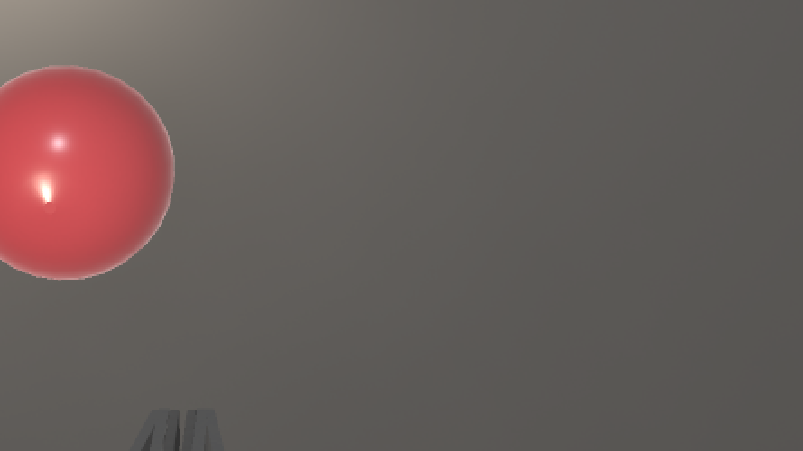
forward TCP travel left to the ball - 4.3cm
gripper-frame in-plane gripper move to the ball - left: 2.4cm, up: 2.5cm
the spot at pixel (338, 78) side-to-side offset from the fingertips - right: 2.9cm
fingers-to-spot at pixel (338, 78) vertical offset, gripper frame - up: 3.3cm
